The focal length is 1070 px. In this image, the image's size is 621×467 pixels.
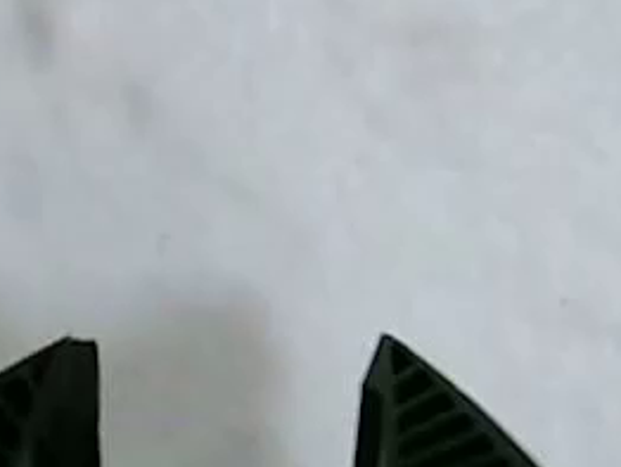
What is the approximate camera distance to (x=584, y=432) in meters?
0.148

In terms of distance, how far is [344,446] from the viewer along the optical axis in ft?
0.472

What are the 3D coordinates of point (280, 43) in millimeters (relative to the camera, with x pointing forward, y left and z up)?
(150, 4, 26)

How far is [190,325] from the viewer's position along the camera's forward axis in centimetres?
14.3

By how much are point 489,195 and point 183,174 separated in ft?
0.137

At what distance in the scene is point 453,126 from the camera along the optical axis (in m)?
0.152

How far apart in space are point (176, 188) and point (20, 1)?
1.35 inches

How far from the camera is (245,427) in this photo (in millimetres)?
142

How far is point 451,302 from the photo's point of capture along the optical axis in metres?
0.148

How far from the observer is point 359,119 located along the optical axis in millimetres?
150

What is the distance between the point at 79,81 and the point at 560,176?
67 mm

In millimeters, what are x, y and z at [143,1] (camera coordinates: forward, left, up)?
(148, 23, 33)

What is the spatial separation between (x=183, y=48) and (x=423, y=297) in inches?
1.86

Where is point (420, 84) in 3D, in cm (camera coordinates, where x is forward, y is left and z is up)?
(15.2, -1.5, 2.1)

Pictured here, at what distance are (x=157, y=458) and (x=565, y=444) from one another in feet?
0.176

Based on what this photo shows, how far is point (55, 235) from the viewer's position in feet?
0.464

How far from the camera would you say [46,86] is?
0.144 m

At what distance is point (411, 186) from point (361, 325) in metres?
0.020
